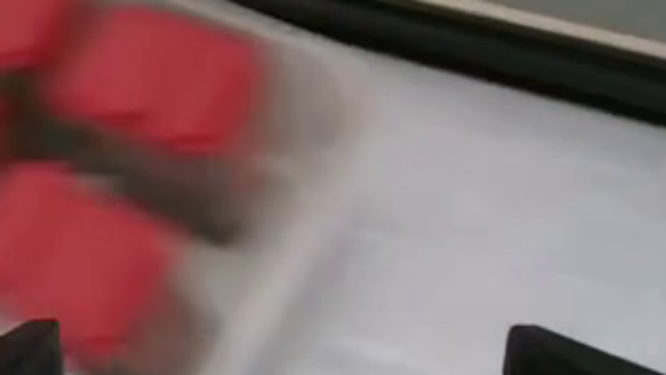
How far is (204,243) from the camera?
0.986 ft

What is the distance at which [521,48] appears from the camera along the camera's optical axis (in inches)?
13.01

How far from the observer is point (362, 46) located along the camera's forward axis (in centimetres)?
35.7

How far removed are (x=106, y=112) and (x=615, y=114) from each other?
0.23 metres

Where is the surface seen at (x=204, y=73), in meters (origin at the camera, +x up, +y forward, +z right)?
(0.039, 0.238, -0.045)

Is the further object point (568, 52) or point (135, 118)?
point (568, 52)

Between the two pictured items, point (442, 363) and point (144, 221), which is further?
point (442, 363)

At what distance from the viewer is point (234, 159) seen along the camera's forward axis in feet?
0.76

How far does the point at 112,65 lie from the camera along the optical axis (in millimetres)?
241

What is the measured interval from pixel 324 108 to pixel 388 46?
0.05m

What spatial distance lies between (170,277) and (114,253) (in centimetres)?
1.9

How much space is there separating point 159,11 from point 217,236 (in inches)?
3.94

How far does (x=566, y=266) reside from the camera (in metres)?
0.30

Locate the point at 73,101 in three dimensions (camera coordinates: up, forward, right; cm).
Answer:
(3.0, 23.4, -9.1)

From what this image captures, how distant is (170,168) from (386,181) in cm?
11.1

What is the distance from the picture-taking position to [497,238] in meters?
0.31

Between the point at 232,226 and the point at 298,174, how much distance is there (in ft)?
0.13

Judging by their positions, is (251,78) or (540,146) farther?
(540,146)

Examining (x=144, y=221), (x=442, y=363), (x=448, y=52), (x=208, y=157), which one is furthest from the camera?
(x=448, y=52)

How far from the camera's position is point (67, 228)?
8.21 inches

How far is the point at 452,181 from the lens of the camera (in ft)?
1.05

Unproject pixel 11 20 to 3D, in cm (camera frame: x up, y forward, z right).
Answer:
(6.3, 25.0, -12.1)

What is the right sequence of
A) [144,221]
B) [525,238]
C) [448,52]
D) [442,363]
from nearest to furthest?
[144,221] < [442,363] < [525,238] < [448,52]
